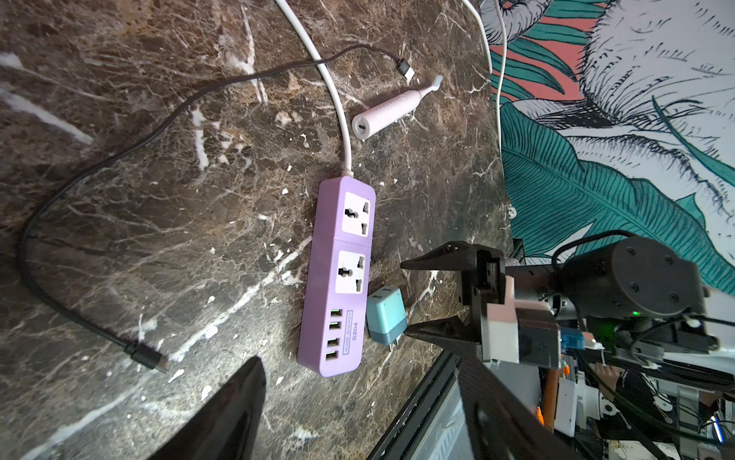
Between the spot at x=577, y=17 and the teal plug adapter at x=386, y=319, the one that lies farther from the camera is the spot at x=577, y=17.
Of the spot at x=417, y=352 and the spot at x=113, y=195, the one with the larger depth is the spot at x=417, y=352.
Measured from the camera, the spot at x=288, y=288 is 22.0 centimetres away.
The camera is separated from the spot at x=315, y=285 by 22.2 centimetres.
The z-distance from the camera to the spot at x=637, y=267 is 19.8 centimetres.
The distance between the lens and the spot at x=642, y=104 is 53.8 centimetres.
Taking depth into account, the spot at x=577, y=17 and the spot at x=637, y=267 are 65.2 centimetres apart.
